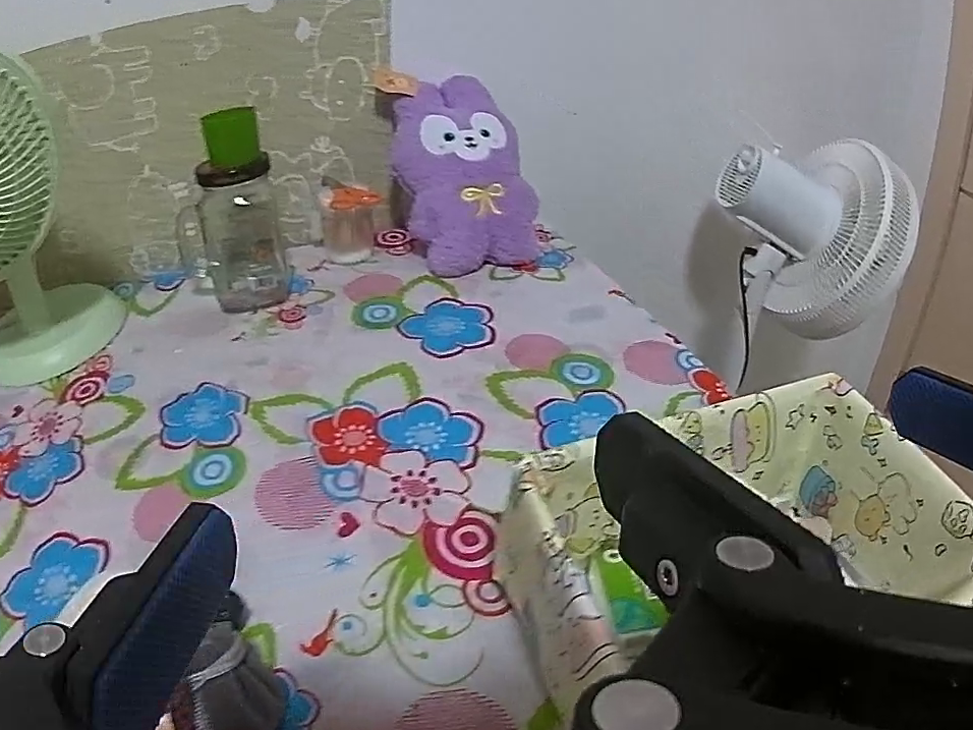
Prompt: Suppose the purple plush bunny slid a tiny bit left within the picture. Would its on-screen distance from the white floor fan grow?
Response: yes

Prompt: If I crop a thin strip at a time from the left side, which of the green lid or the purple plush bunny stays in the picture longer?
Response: the purple plush bunny

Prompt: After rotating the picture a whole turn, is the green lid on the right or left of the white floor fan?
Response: left

